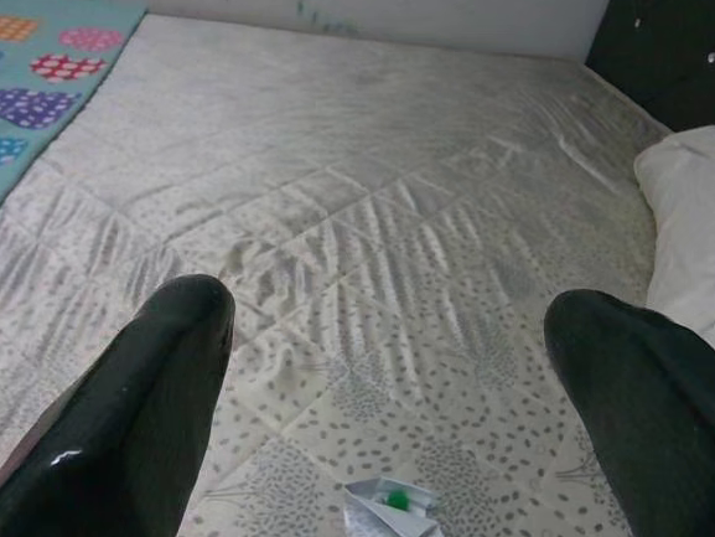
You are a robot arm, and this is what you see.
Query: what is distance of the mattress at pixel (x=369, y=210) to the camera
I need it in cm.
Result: 74.3 cm.
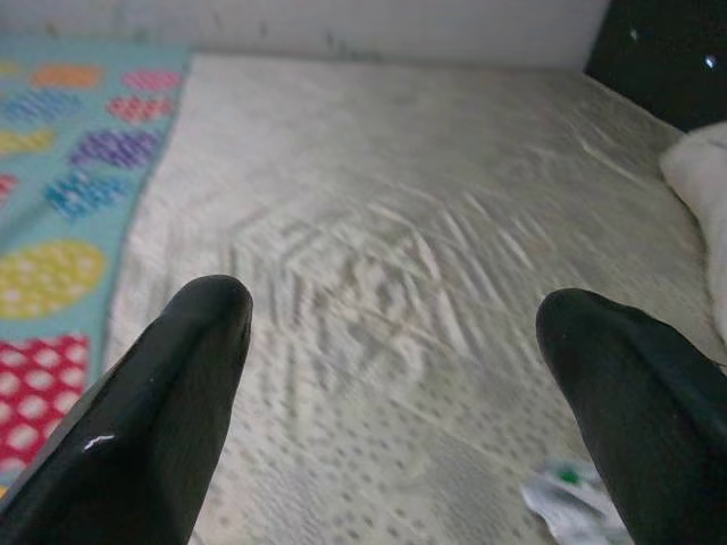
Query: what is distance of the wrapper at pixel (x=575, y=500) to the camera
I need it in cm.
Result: 39.1 cm.
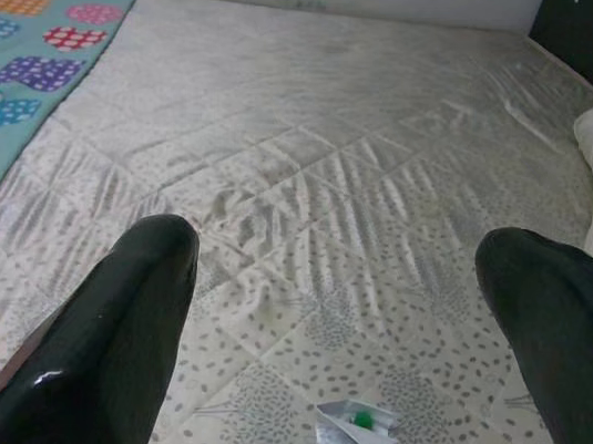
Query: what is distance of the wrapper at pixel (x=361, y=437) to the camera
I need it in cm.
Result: 38.0 cm.
